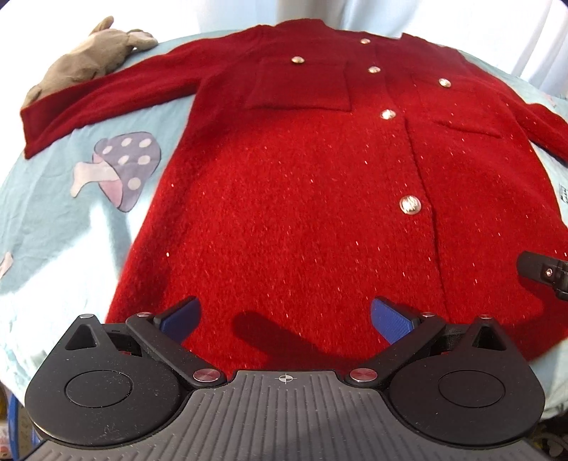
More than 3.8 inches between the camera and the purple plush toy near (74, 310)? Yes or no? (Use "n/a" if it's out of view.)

n/a

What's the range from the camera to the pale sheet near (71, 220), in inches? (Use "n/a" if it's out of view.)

The pale sheet near (71, 220) sits about 8.7 inches away.

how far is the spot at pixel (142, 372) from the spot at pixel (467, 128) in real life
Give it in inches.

About 13.6 inches.

